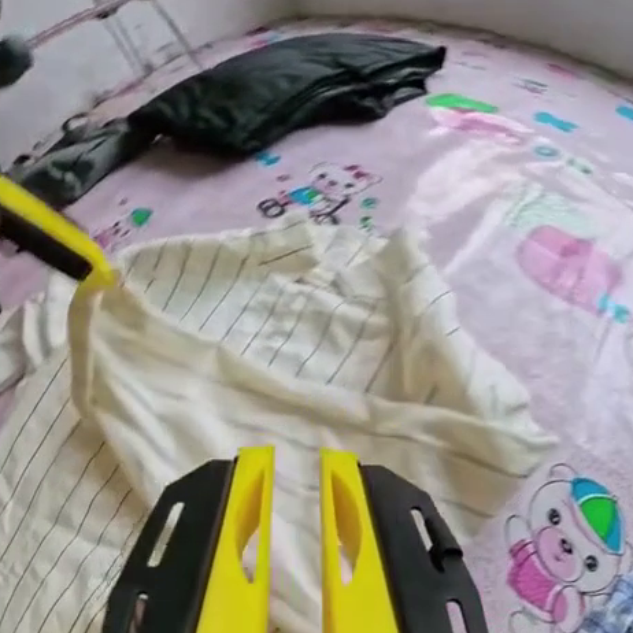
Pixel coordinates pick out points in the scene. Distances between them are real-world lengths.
**Kindly provide the distance between the point at column 506, row 598 and the point at column 411, row 199. A rough figure will do.**
39 cm

**So how far away from us is the point at column 132, row 506 in this picture? A rough figure will do.**
23 cm

**From the viewpoint of this shot, is the point at column 214, row 632 under 2 cm away?**
no

**Estimate the distance that separates the point at column 162, row 326 and the point at column 232, row 392. A rough figure will do.**
11 cm

**How far is the point at column 506, row 598 from me, looking through this camera? A rough figure will do.**
17 cm

**Out of the point at column 481, row 151 and the point at column 232, row 392, which one is the farther away?**
the point at column 481, row 151

